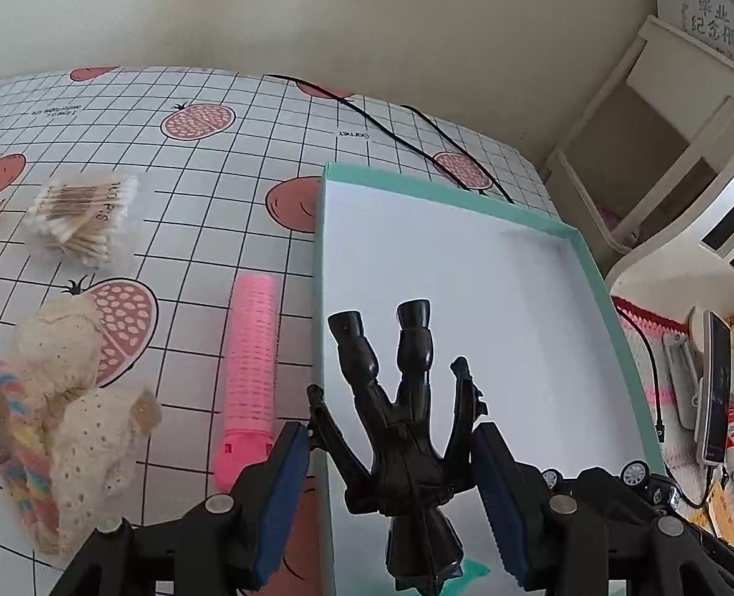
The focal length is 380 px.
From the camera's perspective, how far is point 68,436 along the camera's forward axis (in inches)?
3.38

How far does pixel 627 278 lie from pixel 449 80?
1.124 feet

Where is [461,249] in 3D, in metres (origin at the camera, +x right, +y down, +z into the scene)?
(0.071, -0.038, 0.281)

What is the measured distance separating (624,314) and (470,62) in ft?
1.219

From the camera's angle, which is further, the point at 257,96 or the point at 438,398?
the point at 257,96

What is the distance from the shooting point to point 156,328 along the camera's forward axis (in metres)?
0.180

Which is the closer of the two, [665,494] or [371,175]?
[665,494]

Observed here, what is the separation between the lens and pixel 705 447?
0.796 ft

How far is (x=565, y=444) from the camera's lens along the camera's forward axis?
20.9cm

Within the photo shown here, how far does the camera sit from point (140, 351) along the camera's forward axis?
0.170 meters

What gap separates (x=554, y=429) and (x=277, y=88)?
406 mm

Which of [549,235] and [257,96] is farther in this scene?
[257,96]

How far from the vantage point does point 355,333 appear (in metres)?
0.123

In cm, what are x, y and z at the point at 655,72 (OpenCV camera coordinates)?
(35.4, -30.0, 31.7)

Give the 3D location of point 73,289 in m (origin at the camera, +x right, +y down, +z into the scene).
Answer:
(-0.170, -0.010, 0.174)

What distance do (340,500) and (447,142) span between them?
14.61 inches

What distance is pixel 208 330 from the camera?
19.0 centimetres

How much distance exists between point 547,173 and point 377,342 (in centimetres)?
47.8

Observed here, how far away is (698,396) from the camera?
26.7 centimetres

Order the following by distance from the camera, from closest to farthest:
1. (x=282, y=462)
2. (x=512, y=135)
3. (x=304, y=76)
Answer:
1. (x=282, y=462)
2. (x=304, y=76)
3. (x=512, y=135)

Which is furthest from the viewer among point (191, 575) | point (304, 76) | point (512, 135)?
point (512, 135)

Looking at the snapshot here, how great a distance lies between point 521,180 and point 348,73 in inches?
10.32

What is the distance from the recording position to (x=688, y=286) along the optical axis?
0.328 meters
